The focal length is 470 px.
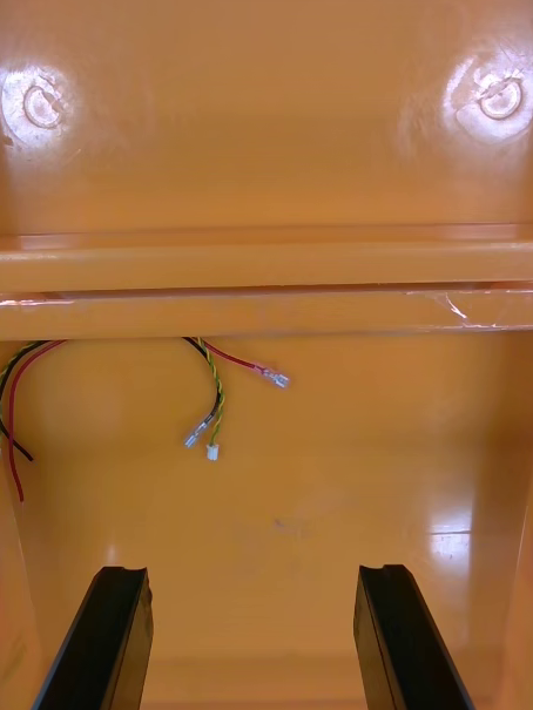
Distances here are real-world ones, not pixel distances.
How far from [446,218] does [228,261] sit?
4.80 inches

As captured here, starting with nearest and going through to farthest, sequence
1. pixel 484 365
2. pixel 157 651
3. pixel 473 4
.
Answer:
pixel 473 4, pixel 484 365, pixel 157 651

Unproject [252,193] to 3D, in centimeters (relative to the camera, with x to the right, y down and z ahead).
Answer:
(-0.6, -7.7, 21.9)

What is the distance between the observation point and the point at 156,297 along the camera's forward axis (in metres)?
0.168

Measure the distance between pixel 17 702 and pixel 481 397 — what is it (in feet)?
1.066

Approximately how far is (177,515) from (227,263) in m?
0.166

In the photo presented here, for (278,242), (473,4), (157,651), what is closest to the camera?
(278,242)

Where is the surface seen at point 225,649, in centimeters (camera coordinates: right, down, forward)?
(-2.6, 19.0, 29.6)

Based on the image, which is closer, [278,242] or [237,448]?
[278,242]

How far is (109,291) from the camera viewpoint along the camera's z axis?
0.168m

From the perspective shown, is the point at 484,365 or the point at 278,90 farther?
the point at 484,365

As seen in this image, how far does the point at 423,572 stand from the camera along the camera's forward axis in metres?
0.285

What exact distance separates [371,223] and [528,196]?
0.077m

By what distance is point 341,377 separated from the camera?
247 millimetres

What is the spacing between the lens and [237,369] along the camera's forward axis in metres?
0.244

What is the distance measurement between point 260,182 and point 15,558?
0.252 metres

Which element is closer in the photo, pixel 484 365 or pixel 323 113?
pixel 323 113

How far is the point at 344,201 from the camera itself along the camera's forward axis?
0.728ft

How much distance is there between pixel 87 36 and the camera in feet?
0.652

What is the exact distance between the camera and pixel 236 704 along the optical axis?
0.309m

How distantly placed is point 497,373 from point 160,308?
7.23 inches

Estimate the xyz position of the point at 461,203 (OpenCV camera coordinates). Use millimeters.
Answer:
(94, -73, 225)

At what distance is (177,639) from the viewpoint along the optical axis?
0.293 meters
